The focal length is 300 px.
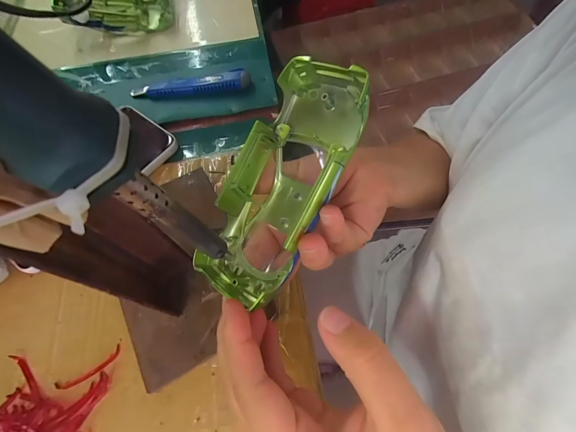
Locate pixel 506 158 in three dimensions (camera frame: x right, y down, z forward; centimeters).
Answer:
(14.4, -3.8, 19.6)

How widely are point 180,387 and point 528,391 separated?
0.676 ft

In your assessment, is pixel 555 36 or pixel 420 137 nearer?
pixel 555 36

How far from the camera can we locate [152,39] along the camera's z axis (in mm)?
377

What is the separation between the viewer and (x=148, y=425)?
19.7cm

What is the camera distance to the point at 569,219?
153 mm

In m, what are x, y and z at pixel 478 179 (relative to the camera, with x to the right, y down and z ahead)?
(0.136, -0.026, 0.211)

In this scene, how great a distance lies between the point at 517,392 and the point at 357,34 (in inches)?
35.06

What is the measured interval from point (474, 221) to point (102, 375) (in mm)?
274

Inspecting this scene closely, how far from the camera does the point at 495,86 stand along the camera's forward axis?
0.240 meters

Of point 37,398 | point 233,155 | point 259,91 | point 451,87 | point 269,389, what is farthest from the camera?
point 451,87

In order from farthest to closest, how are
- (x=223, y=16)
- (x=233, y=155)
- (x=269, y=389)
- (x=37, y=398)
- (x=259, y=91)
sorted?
1. (x=223, y=16)
2. (x=259, y=91)
3. (x=233, y=155)
4. (x=37, y=398)
5. (x=269, y=389)

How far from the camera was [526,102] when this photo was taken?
0.670 feet

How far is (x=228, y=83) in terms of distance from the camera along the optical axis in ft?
1.037

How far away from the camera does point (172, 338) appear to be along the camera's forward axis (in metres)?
0.210

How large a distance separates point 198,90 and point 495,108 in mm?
279

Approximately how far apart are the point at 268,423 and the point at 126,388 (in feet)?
0.456

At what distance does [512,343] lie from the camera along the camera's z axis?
6.33 inches

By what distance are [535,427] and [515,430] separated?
1.0 cm

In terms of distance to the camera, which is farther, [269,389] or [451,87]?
[451,87]

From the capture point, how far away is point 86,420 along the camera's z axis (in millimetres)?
196

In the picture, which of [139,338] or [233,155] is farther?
[233,155]

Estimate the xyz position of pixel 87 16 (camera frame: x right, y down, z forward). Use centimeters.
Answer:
(-23.4, -23.3, 34.7)
